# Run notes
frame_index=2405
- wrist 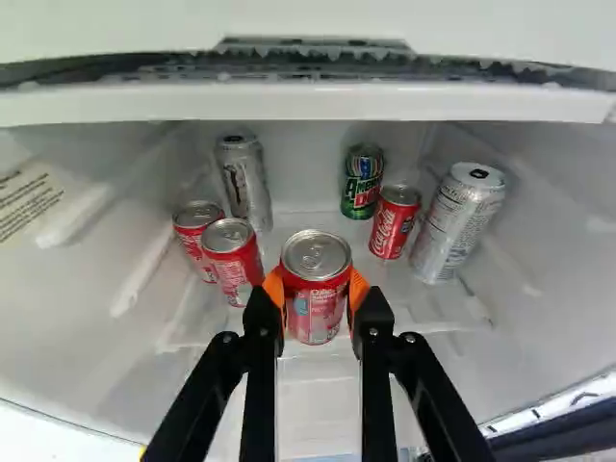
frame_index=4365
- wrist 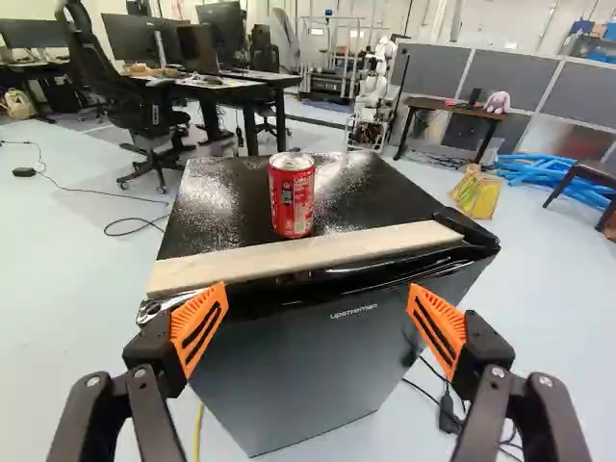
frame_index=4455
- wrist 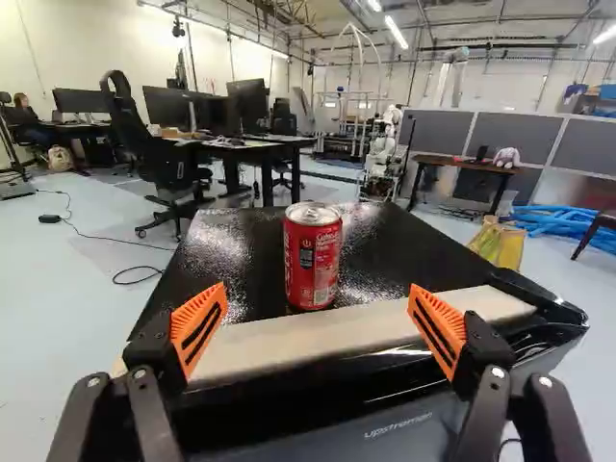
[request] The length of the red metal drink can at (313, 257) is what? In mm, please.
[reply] Measured end to end, the red metal drink can at (313, 257) is approximately 116 mm.
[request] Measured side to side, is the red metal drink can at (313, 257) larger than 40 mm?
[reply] yes
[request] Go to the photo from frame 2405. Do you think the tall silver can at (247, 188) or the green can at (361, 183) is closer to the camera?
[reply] The tall silver can at (247, 188) and the green can at (361, 183) differ in depth, and the closer of them is the tall silver can.
